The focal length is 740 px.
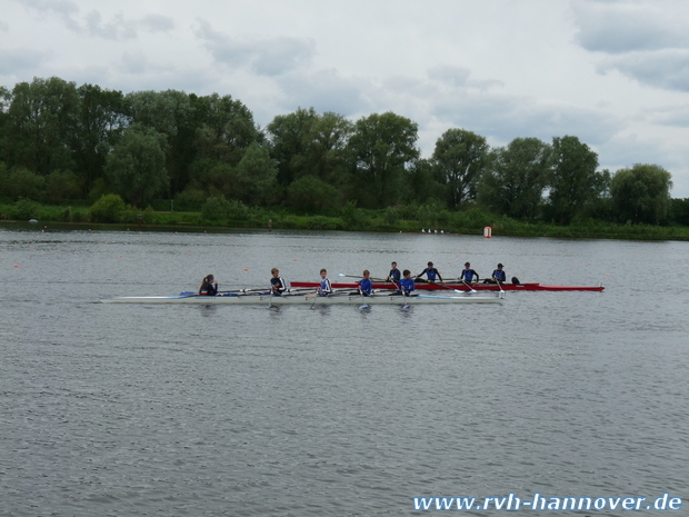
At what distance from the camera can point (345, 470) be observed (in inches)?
459

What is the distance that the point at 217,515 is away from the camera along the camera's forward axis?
10.1 meters

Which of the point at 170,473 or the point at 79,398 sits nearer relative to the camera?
the point at 170,473

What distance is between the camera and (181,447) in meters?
12.4

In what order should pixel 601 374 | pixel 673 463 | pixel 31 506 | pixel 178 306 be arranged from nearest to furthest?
pixel 31 506, pixel 673 463, pixel 601 374, pixel 178 306

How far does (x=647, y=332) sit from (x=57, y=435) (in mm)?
19562

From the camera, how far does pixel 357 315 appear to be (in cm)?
2669

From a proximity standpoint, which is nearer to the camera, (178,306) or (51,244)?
(178,306)

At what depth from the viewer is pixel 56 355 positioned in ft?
59.9

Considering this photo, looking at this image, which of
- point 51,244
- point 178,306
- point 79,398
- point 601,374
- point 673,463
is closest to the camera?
point 673,463

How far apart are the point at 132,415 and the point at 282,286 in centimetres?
1320

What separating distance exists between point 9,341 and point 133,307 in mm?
6484

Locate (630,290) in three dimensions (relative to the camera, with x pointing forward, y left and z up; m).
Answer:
(38.38, -14.92, -1.68)

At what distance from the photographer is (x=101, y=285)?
32.6 meters

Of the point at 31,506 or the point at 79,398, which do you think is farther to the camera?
the point at 79,398

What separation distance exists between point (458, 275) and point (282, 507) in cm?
3469

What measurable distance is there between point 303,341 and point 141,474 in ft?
33.6

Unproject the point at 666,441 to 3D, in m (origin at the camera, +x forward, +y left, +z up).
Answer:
(13.23, -5.78, -3.30)

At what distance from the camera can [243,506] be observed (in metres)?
10.4

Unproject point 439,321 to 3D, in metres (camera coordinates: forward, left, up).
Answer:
(25.75, -3.32, -2.22)

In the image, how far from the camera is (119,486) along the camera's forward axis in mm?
10805

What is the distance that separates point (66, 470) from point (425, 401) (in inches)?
284

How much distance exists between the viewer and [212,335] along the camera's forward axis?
21672mm
